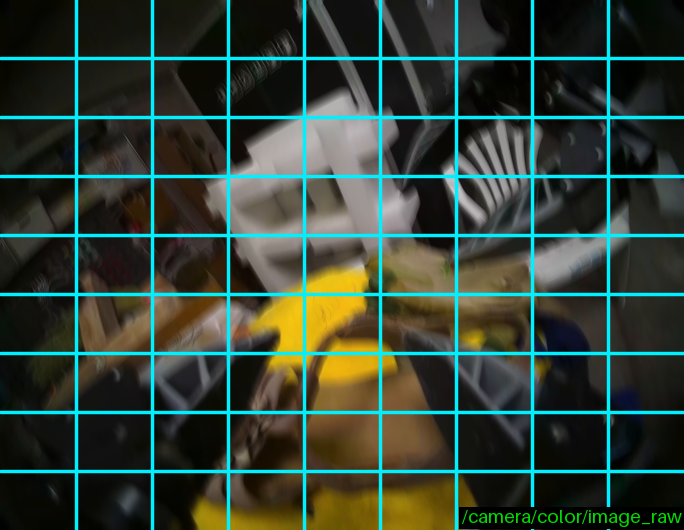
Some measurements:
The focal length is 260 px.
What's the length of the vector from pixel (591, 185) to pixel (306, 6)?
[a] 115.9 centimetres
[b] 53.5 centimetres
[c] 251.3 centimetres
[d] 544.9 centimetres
a
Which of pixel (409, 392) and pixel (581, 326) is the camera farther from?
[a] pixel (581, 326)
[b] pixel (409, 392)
a
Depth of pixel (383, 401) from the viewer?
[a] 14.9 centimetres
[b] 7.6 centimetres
a
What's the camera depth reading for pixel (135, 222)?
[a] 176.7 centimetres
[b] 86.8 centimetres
a
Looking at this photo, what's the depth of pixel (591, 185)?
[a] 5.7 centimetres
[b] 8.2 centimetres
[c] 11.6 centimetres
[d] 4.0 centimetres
b
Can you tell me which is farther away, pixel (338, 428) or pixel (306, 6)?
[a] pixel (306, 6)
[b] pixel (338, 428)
a
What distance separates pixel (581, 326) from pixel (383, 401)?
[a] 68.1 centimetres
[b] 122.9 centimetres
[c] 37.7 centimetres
b
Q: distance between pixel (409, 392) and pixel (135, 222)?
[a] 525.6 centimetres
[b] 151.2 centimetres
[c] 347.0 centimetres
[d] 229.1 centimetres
d
